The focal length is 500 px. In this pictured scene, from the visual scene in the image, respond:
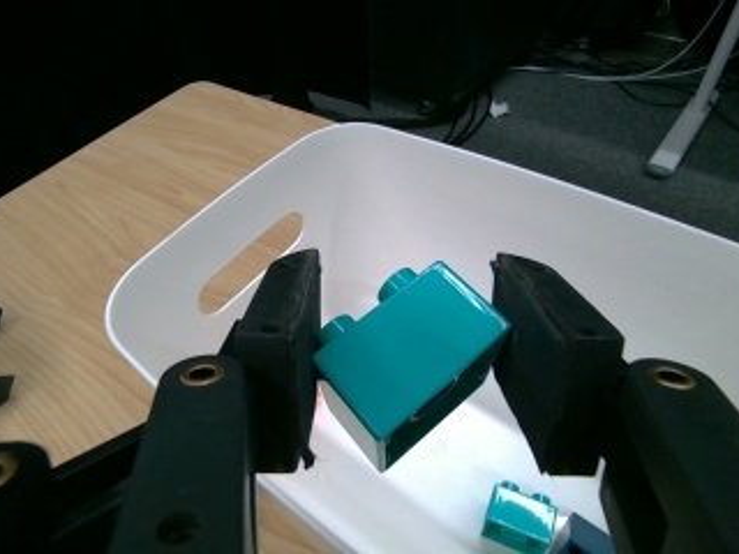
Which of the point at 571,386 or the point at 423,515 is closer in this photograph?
the point at 571,386

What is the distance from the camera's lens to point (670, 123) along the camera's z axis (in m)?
1.653

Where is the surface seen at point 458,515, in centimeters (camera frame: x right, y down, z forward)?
(5.0, 13.5, 28.2)

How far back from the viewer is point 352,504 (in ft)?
0.948

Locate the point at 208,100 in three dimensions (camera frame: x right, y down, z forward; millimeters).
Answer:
(-202, -223, 629)

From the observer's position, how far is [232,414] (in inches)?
2.44

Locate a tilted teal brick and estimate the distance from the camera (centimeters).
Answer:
(409, 356), 9.0 centimeters

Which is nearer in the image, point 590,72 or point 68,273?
point 68,273

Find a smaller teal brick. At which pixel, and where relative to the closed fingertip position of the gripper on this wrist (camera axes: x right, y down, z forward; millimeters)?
(518,515), offset (65, 112, 135)

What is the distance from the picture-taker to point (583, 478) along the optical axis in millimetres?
288

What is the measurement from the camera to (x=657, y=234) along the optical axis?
22.2 cm

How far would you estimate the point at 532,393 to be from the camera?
0.085m

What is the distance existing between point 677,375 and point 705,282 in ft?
0.598

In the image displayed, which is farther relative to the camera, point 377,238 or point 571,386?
point 377,238

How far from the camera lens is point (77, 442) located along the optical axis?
33.6 cm

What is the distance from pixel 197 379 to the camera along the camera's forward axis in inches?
2.80

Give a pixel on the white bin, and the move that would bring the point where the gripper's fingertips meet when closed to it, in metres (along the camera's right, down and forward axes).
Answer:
(363, 174), offset (-0.012, -0.069, 0.195)

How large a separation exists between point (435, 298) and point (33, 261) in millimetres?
488

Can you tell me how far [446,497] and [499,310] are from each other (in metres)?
0.226

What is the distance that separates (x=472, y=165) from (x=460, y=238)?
52 millimetres
